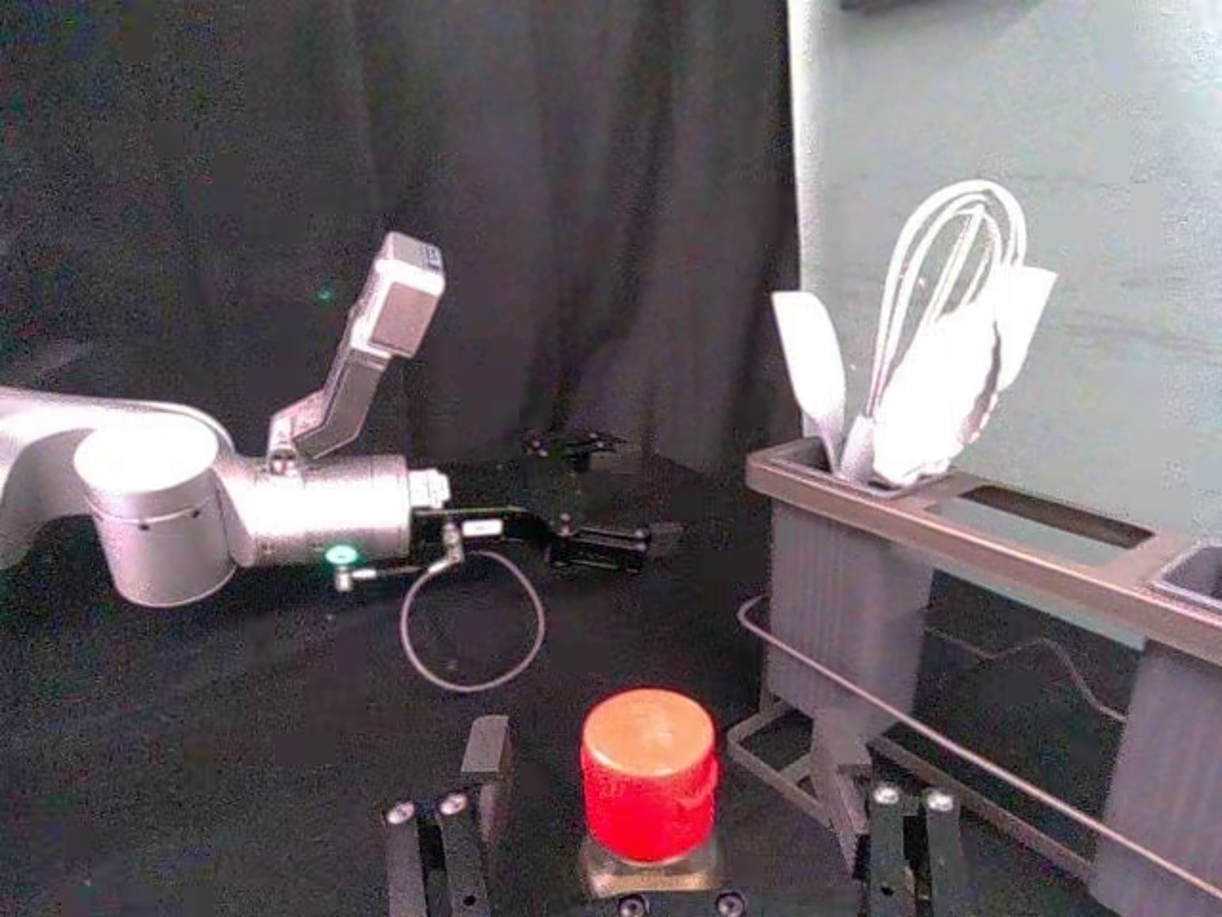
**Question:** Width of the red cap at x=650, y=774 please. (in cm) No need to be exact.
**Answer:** 3 cm

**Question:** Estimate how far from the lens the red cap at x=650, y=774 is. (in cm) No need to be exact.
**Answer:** 15 cm

